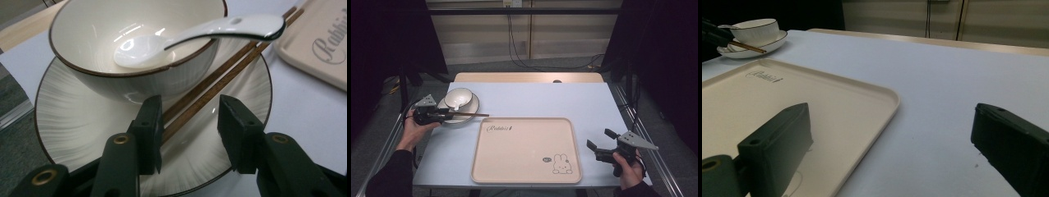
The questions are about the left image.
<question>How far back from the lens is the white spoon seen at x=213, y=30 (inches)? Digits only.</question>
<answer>3.6</answer>
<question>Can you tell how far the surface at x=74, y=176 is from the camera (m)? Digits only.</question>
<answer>0.062</answer>
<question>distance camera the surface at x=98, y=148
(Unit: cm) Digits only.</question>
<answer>13.4</answer>
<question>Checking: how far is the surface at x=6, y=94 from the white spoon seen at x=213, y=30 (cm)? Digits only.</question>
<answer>134.9</answer>
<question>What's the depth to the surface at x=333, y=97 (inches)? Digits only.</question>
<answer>6.1</answer>
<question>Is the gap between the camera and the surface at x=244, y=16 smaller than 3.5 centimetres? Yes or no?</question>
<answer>No.</answer>
